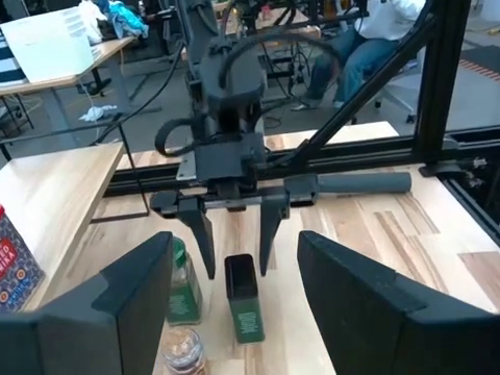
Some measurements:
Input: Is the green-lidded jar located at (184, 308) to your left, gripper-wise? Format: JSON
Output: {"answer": true}
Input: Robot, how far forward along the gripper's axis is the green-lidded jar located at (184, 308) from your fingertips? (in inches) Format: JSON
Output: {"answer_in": 8.7}
